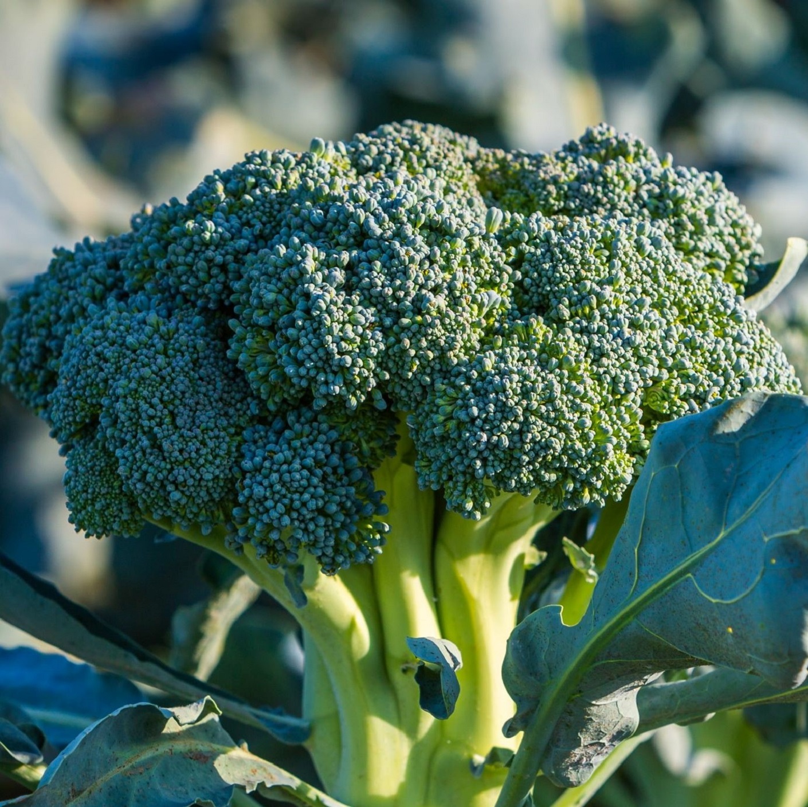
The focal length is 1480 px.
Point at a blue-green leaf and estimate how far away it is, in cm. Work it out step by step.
Position in the image: (436, 674)
Edges: (431, 637), (443, 719)
Size in pixels = √((443 - 431)² + (719 - 637)²) = 83 px
True size ≈ 1.5 cm
Depth = focal length × true size / size in pixels = 1480 × 1.5 / 83 = 26.7 cm
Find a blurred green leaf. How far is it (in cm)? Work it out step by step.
Position in the image: (210, 619)
Edges: (184, 670), (236, 567)
Size in pixels = √((236 - 184)² + (670 - 567)²) = 115 px
True size ≈ 2.7 cm
Depth = focal length × true size / size in pixels = 1480 × 2.7 / 115 = 34.7 cm
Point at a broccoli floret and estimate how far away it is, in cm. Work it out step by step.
Position in the image: (630, 195)
Edges: (480, 153), (759, 236)
Size in pixels = √((759 - 480)² + (236 - 153)²) = 291 px
True size ≈ 5.7 cm
Depth = focal length × true size / size in pixels = 1480 × 5.7 / 291 = 29.0 cm
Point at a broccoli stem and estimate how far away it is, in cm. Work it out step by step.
Position in the image: (482, 629)
Edges: (465, 801), (498, 496)
Size in pixels = √((498 - 465)² + (801 - 496)²) = 307 px
True size ≈ 6.0 cm
Depth = focal length × true size / size in pixels = 1480 × 6.0 / 307 = 28.9 cm
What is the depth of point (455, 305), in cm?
26.7
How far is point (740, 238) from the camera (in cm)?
29.3
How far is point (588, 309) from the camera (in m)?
0.269
